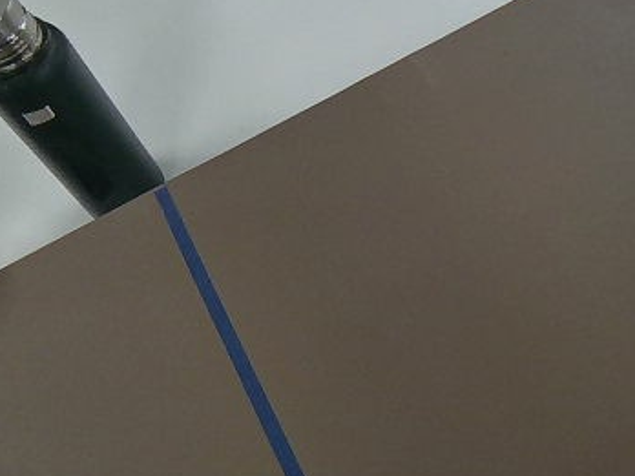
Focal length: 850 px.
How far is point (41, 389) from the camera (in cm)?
54.9
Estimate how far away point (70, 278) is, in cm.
58.7
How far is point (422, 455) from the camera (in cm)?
49.1
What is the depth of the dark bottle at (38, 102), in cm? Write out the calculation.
Actual size: about 6.4 cm
Opposite edges: (9, 124), (86, 69)
Size in pixels = sqrt((86 - 9)^2 + (124 - 69)^2) = 95 px
Depth = focal length * actual size / size in pixels = 850 * 6.4 / 95 = 57.3 cm
